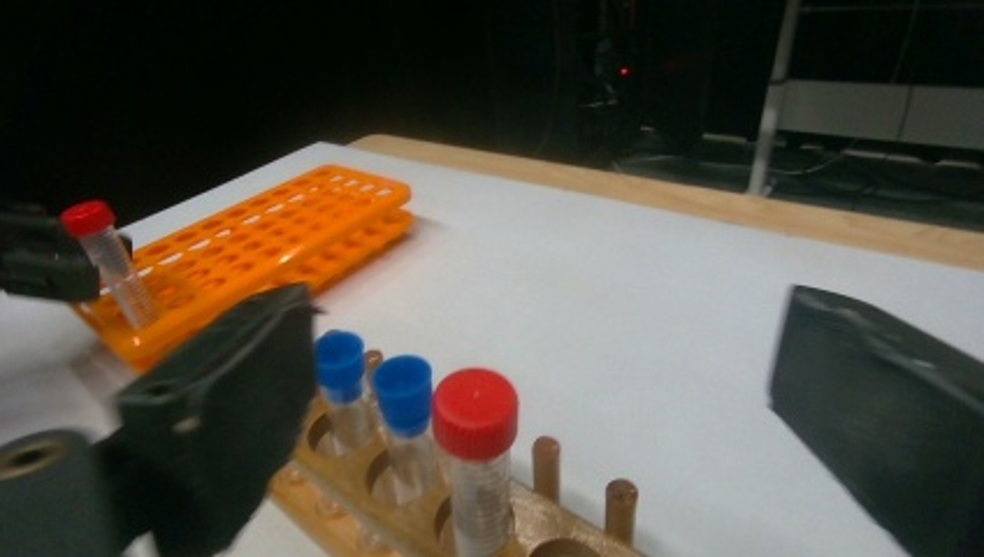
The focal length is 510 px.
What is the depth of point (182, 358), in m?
0.069
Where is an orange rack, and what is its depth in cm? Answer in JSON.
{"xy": [305, 230], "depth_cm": 38.7}
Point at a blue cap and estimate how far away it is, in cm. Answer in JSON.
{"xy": [400, 379], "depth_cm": 14.0}
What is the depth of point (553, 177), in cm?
57.1
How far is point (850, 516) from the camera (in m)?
0.216
